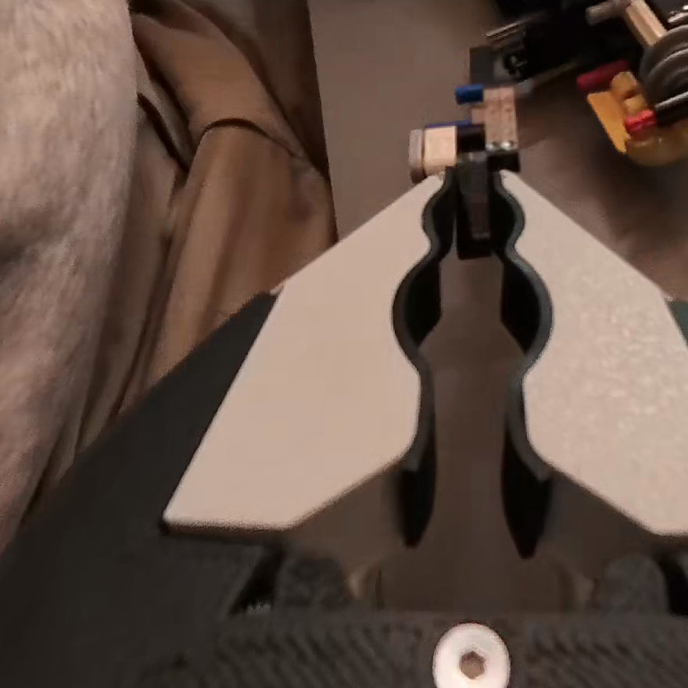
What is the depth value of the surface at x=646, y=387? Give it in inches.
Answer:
Roughly 3.0 in from the viewpoint.
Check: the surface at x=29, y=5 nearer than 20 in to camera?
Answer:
Yes
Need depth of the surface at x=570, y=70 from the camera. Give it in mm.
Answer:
It's 193 mm away.
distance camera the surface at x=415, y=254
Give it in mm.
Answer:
About 102 mm.
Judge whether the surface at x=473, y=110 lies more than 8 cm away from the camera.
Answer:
Yes
